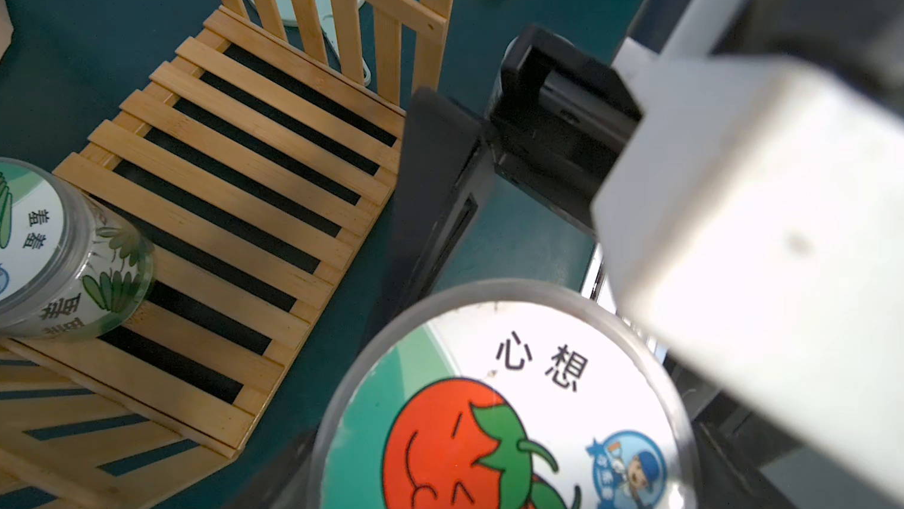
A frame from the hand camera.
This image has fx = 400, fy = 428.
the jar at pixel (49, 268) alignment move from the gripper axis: 23 cm to the left, 3 cm down.
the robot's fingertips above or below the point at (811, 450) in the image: Above.
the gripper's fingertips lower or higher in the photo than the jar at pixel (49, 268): Lower.
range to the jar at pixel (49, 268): 20 cm.
